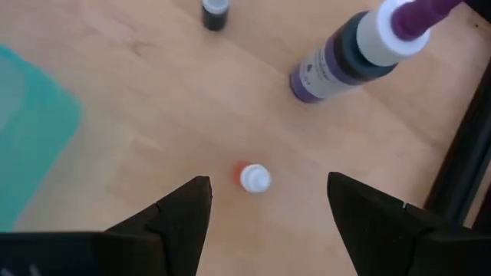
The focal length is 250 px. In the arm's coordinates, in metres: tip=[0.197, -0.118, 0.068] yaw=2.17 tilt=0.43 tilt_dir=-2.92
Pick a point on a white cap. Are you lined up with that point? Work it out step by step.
White cap: at (253, 178)
Going straight down, the gripper lands at: (245, 170)
Error right in the image ≈ 0.005 m
Error up in the image ≈ -0.006 m
Image right, in the arm's axes = (cos(yaw), sin(yaw)) = (cos(2.17), sin(2.17)) = (-0.564, 0.826)
Image up, in the arm's axes = (-sin(yaw), cos(yaw)) = (-0.826, -0.564)
Move = error right × image right + error up × image up = 0.005 × (-0.564, 0.826) + (-0.006) × (-0.826, -0.564) = (0.002, 0.008) m
Goal = tip + move = (0.197, -0.118) + (0.002, 0.008) = (0.199, -0.110) m
Length of the move = √(0.002² + 0.008²) = 0.008 m
Lined up (within 0.02 m)? 0.008 < 0.02, so yes
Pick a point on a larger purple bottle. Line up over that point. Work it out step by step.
Larger purple bottle: at (360, 50)
Going straight down, the gripper lands at: (245, 170)
Error right in the image ≈ 0.043 m
Error up in the image ≈ 0.060 m
Image right, in the arm's axes = (cos(yaw), sin(yaw)) = (cos(2.17), sin(2.17)) = (-0.564, 0.826)
Image up, in the arm's axes = (-sin(yaw), cos(yaw)) = (-0.826, -0.564)
Move = error right × image right + error up × image up = 0.043 × (-0.564, 0.826) + 0.060 × (-0.826, -0.564) = (-0.074, 0.002) m
Goal = tip + move = (0.197, -0.118) + (-0.074, 0.002) = (0.123, -0.116) m
Length of the move = √((-0.074)² + 0.002²) = 0.074 m
Lined up already (within 0.02 m)? 0.074 ≥ 0.02, so no
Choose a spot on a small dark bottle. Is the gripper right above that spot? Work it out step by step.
Small dark bottle: at (215, 14)
Going straight down, the gripper lands at: (245, 170)
Error right in the image ≈ -0.021 m
Error up in the image ≈ 0.105 m
Image right, in the arm's axes = (cos(yaw), sin(yaw)) = (cos(2.17), sin(2.17)) = (-0.564, 0.826)
Image up, in the arm's axes = (-sin(yaw), cos(yaw)) = (-0.826, -0.564)
Move = error right × image right + error up × image up = -0.021 × (-0.564, 0.826) + 0.105 × (-0.826, -0.564) = (-0.075, -0.077) m
Goal = tip + move = (0.197, -0.118) + (-0.075, -0.077) = (0.122, -0.195) m
Length of the move = √((-0.075)² + (-0.077)²) = 0.107 m
Lined up (within 0.02 m)? 0.107 ≥ 0.02, so no
